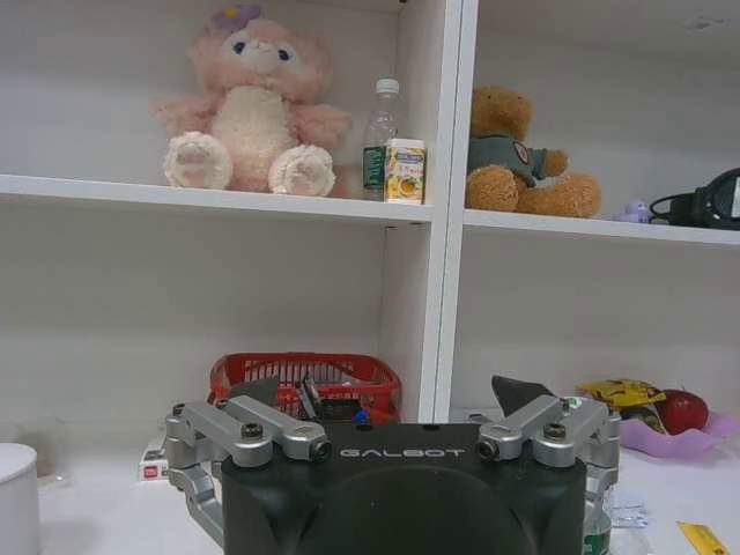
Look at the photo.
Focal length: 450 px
camera range to the purple dish at x=680, y=445: 66.0 centimetres
distance from the point at x=73, y=515 to the point at x=279, y=252: 42.1 centimetres
the point at x=279, y=252 distance from lens: 72.3 centimetres
